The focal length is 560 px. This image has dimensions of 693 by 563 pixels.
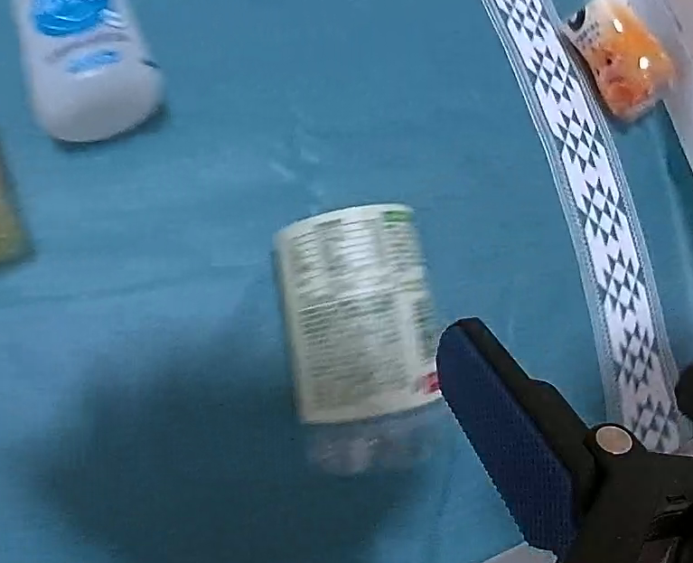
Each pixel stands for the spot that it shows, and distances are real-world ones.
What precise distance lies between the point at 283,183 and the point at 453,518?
200mm

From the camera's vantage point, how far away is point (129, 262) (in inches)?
9.75

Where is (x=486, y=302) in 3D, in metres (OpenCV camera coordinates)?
(0.078, 0.014, 0.304)

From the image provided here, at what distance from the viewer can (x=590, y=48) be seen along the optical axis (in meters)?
0.34

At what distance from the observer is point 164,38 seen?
271mm

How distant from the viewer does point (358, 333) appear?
0.701 feet

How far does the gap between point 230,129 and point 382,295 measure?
0.12 m

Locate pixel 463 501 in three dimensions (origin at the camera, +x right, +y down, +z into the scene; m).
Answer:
(0.067, 0.118, 0.279)

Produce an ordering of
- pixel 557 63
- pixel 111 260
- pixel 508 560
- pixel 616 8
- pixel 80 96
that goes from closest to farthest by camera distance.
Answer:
1. pixel 80 96
2. pixel 111 260
3. pixel 508 560
4. pixel 616 8
5. pixel 557 63

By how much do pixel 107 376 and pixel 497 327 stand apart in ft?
0.67

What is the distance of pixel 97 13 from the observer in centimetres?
20.3

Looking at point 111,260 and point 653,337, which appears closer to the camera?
point 111,260

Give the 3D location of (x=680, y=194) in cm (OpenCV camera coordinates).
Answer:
(26.0, -4.8, 36.9)

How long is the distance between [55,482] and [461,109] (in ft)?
0.98

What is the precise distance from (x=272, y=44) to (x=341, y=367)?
0.612ft

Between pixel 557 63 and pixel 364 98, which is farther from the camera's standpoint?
pixel 557 63

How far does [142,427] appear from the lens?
0.24 metres

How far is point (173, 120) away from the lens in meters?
0.27

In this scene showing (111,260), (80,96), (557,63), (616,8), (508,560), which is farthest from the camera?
(557,63)

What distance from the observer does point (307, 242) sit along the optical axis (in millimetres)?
223

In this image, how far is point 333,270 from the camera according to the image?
0.22m

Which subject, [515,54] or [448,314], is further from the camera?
[515,54]

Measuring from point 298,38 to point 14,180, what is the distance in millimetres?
177
